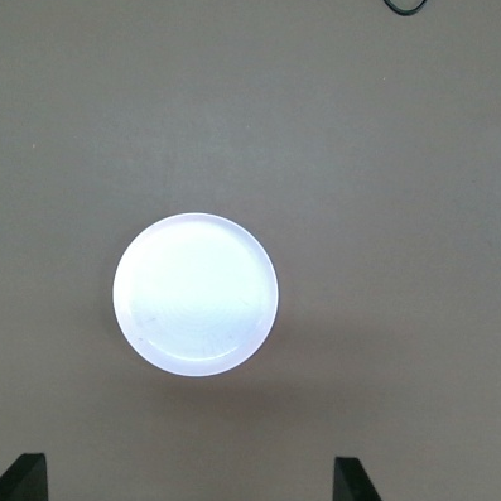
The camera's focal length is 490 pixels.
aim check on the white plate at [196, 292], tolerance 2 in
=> Yes
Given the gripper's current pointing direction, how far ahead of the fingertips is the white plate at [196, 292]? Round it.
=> 16 in
